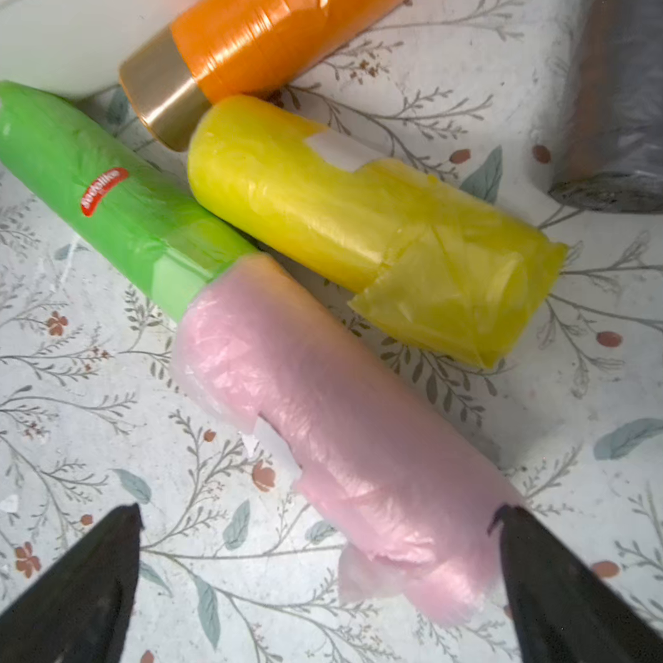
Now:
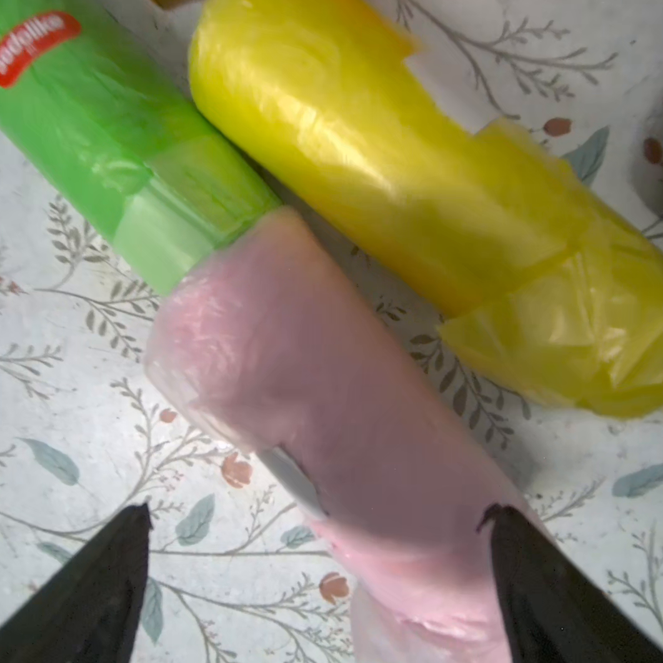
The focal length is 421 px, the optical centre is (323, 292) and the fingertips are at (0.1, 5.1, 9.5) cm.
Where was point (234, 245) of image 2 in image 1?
[217, 278]
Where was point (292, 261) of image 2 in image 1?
[257, 282]
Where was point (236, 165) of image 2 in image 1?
[225, 233]
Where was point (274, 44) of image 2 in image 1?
[226, 152]
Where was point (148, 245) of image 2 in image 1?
[168, 292]
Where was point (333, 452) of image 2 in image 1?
[298, 414]
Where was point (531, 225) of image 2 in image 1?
[398, 219]
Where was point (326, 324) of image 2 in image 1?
[281, 320]
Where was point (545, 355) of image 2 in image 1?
[434, 312]
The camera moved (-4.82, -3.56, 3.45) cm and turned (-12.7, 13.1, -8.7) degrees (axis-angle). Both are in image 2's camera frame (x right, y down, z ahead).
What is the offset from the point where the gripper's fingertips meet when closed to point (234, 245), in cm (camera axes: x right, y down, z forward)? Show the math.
Same point in image 1: (217, 278)
Lens distortion: small
With the camera's turn undone = (217, 278) rotated by (12.7, -13.1, 8.7) degrees = (111, 150)
Disparity in x = 111 - 234 = -123 px
Pixels from centre = 111 - 323 = -212 px
Depth = (focal length · move right - pixels from centre · move ahead) / disparity = (421 · (-4.82) - (-212) · 3.45) / (-123) = (-2029.22 - (-731.4)) / (-123) = -1297.82 / (-123) = 10.6 cm
Right of the camera = (x - centre x) · depth / focal length = (234 - 323) · 10.6 / 421 = -2.2 cm
Down from the camera = (y - centre y) · depth / focal length = (245 - 292) · 10.6 / 421 = -1.2 cm
From the fingertips = (right, down, depth) - fingertips = (-2.2, -1.2, 10.6) - (0.1, 5.1, 9.5) = (-2.3, -6.3, 1.1) cm
Would closing now pinch that exact spot? no
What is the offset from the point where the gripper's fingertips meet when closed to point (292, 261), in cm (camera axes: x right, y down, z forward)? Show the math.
Same point in image 1: (257, 282)
Lens distortion: small
With the camera's turn undone = (257, 282) rotated by (12.7, -13.1, 8.7) degrees = (159, 164)
Disparity in x = 159 - 292 = -133 px
Pixels from centre = 159 - 323 = -164 px
Depth = (focal length · move right - pixels from centre · move ahead) / disparity = (421 · (-4.82) - (-164) · 3.45) / (-133) = (-2029.22 - (-565.8)) / (-133) = -1463.42 / (-133) = 11.0 cm
Right of the camera = (x - centre x) · depth / focal length = (292 - 323) · 11.0 / 421 = -0.8 cm
Down from the camera = (y - centre y) · depth / focal length = (261 - 292) · 11.0 / 421 = -0.8 cm
From the fingertips = (right, down, depth) - fingertips = (-0.8, -0.8, 11.0) - (0.1, 5.1, 9.5) = (-0.9, -5.9, 1.5) cm
Would closing now pinch that exact spot? no
